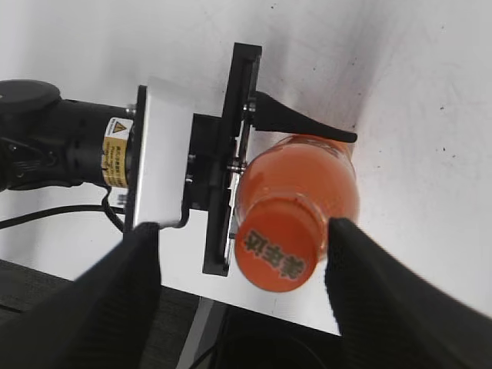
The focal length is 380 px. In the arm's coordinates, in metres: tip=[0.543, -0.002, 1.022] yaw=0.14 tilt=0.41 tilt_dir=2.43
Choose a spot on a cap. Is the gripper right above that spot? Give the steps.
Cap: pixel (278, 251)
Where the gripper would land: (248, 244)
Offset right in the image ≈ 0.010 m
Offset up in the image ≈ -0.001 m
Image right, in the arm's axes = (cos(yaw), sin(yaw)) = (cos(0.14), sin(0.14)) = (0.990, 0.140)
Image up, in the arm's axes = (-sin(yaw), cos(yaw)) = (-0.140, 0.990)
Move = offset right · image right + offset up · image up = 0.010 · (0.990, 0.140) + (-0.001) · (-0.140, 0.990) = (0.010, 0.000) m
New position = tip + move = (0.543, -0.002) + (0.010, 0.000) = (0.553, -0.002) m
Distance to move = √(0.010² + 0.000²) = 0.010 m
Lined up (within 0.02 m)? 0.010 < 0.02, so yes
